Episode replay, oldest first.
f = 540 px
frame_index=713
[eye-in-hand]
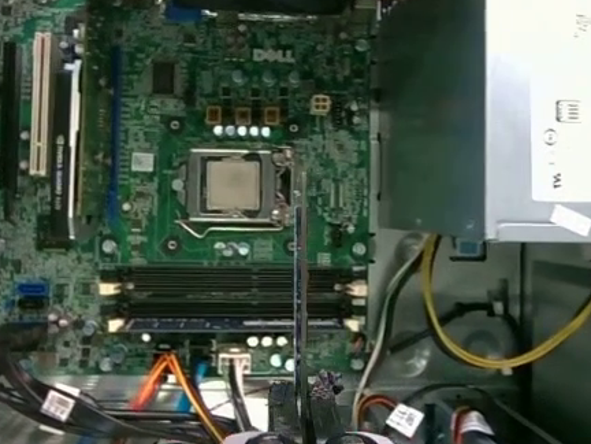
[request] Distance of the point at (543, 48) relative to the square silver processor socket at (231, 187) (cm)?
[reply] 18.8 centimeters
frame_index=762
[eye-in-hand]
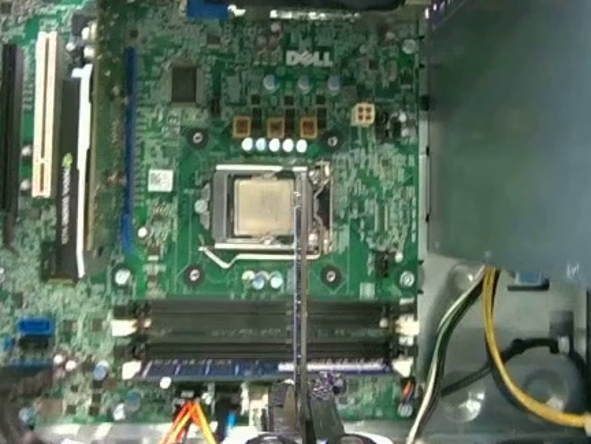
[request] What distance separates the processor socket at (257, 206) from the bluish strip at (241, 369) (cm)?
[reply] 8.5 centimeters
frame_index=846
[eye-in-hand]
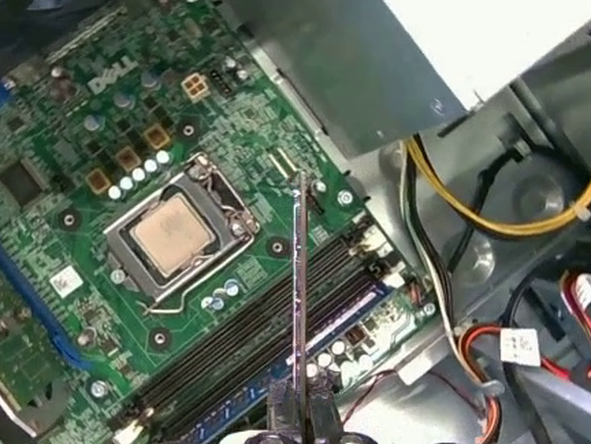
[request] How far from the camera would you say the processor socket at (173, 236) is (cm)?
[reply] 26.7 centimeters
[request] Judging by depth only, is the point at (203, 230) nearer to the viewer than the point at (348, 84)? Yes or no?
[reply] No
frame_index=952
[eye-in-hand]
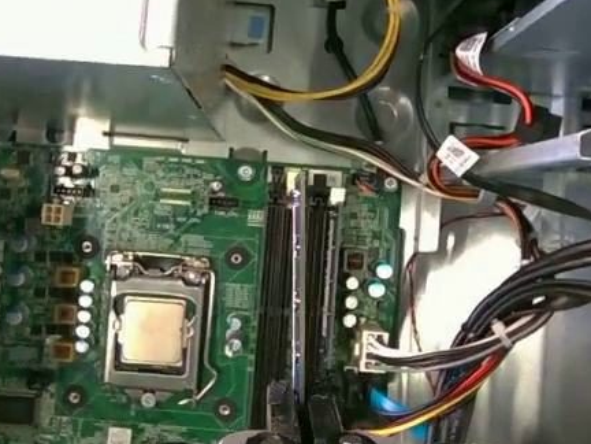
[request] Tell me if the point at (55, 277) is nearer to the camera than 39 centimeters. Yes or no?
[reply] Yes
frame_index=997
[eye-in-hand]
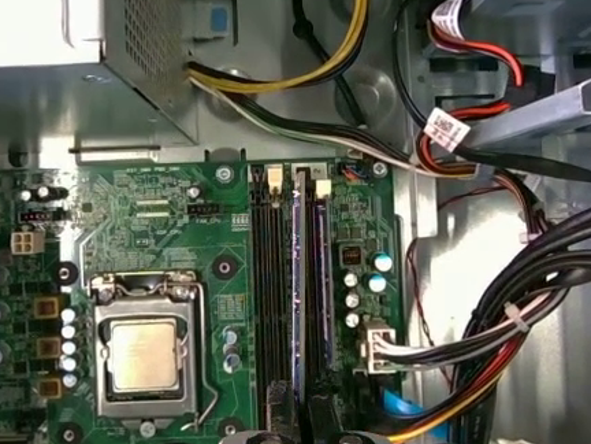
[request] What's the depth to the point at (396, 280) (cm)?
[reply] 25.8 centimeters
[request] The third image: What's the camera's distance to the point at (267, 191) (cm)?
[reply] 27.8 centimeters
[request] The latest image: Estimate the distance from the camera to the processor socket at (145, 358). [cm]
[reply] 24.6 centimeters
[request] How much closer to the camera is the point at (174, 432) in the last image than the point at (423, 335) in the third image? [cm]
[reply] 4.6 centimeters
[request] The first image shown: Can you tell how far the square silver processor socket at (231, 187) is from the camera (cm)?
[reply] 33.4 centimeters
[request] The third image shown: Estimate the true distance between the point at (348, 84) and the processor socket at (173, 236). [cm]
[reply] 11.6 centimeters
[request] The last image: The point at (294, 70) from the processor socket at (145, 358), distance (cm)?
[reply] 15.3 centimeters
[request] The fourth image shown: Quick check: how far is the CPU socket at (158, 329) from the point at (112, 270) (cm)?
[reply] 3.6 centimeters
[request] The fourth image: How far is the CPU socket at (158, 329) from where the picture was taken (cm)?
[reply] 26.4 centimeters
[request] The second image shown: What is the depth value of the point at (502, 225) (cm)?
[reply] 23.3 centimeters
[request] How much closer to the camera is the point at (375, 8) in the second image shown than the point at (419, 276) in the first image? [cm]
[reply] 11.5 centimeters
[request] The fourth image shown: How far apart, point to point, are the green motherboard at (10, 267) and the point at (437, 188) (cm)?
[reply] 21.3 centimeters
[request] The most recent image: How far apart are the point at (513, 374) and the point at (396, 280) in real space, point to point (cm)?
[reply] 8.2 centimeters
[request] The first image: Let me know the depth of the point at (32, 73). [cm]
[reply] 32.0 centimeters
